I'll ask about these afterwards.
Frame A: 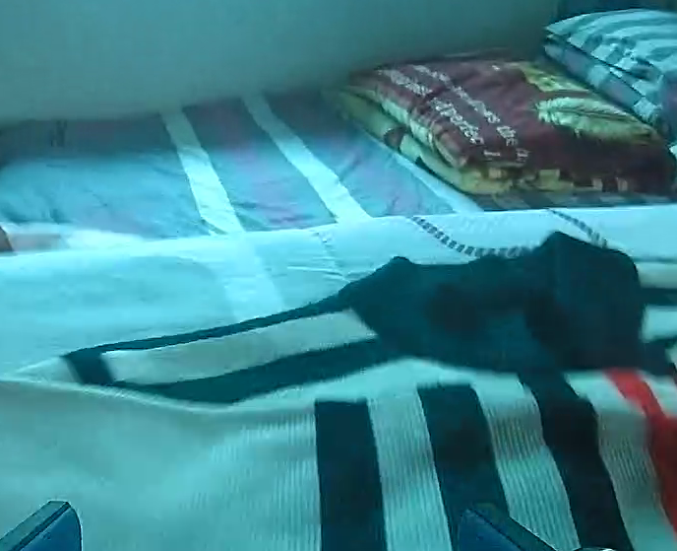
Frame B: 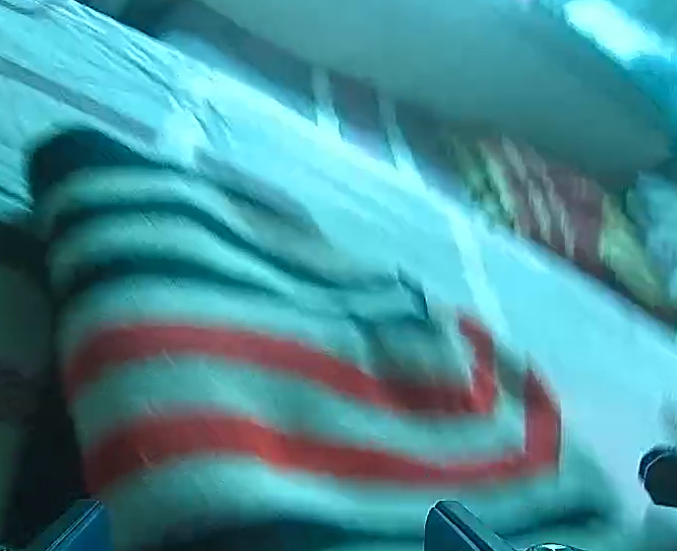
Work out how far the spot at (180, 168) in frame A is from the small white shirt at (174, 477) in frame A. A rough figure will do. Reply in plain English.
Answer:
About 4 ft, straight-line.
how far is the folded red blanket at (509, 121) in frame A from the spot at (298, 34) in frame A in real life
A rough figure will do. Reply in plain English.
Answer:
The distance is about 2 ft.
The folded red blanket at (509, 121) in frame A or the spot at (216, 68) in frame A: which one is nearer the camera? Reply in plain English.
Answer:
The folded red blanket at (509, 121) in frame A sits closer.
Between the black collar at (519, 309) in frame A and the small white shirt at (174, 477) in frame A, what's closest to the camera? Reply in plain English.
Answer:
The small white shirt is in front.
